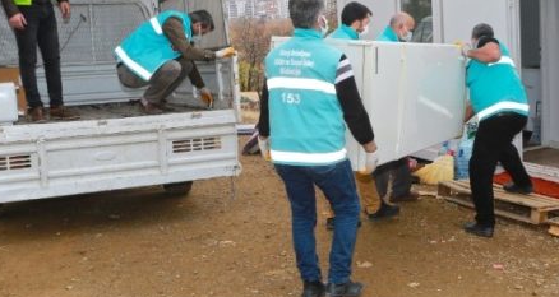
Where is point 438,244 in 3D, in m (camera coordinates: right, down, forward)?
(1.28, 0.77, 5.57)

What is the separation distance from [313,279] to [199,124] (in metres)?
2.17

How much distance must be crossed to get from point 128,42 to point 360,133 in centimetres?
328

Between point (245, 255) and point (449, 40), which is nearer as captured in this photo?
point (245, 255)

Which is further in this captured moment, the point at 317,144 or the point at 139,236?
the point at 139,236

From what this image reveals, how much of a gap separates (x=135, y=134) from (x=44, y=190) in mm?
830

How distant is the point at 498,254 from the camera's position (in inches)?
207

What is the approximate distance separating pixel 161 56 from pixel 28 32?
3.73 ft

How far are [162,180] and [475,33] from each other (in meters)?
2.91

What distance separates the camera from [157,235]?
625 cm

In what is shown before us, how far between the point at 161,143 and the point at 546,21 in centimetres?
476

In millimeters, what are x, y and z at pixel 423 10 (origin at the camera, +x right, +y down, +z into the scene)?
(1693, -1628, 8105)

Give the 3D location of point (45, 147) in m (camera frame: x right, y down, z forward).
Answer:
(-1.84, -0.01, 5.76)

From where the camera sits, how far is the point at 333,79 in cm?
403

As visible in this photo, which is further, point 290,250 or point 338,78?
point 290,250

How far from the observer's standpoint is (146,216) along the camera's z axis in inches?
272

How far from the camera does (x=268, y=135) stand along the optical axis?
4561 millimetres

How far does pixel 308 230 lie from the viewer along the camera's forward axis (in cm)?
434

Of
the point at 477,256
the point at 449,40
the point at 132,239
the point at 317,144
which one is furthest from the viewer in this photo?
the point at 449,40

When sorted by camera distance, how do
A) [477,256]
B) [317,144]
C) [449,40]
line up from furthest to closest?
[449,40] → [477,256] → [317,144]

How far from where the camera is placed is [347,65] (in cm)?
406

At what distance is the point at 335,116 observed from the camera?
4.07m

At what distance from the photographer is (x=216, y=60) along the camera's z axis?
6.55 meters
